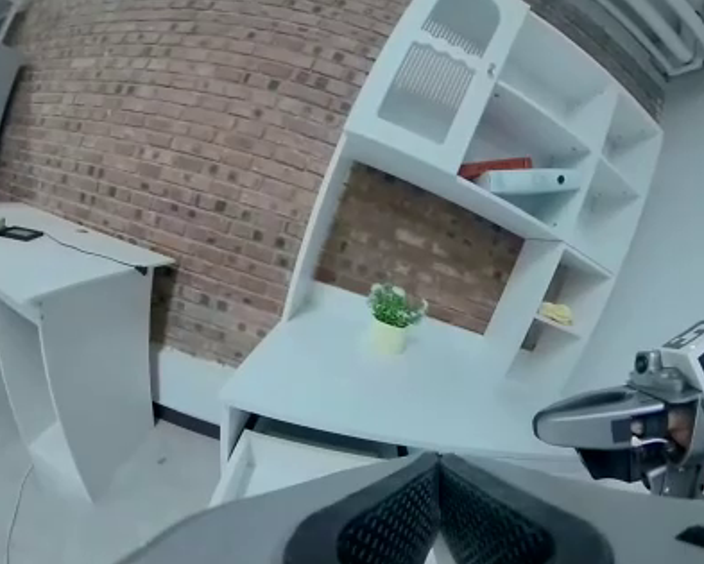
What distance is the point at [402, 163] from the camera at?
Options: 1.475 meters | 2.934 meters | 5.837 meters | 0.741 meters
-> 0.741 meters
depth check: the point at [255, 154] beyond the point at [489, 213]?
Options: Yes | No
-> Yes
Give the depth of the point at [661, 217] relative to the camera.
Options: 5.577 meters | 0.729 meters | 1.436 meters | 2.830 meters
-> 0.729 meters
Give an estimate of the distance between the point at [489, 213] and the point at [642, 319].
Options: 0.499 meters | 0.862 meters
-> 0.862 meters
Camera distance of the point at [328, 328]?
Options: 0.418 meters | 0.802 meters
-> 0.802 meters
what depth is the point at [201, 471] at
Options: 0.593 meters | 0.940 meters
-> 0.940 meters
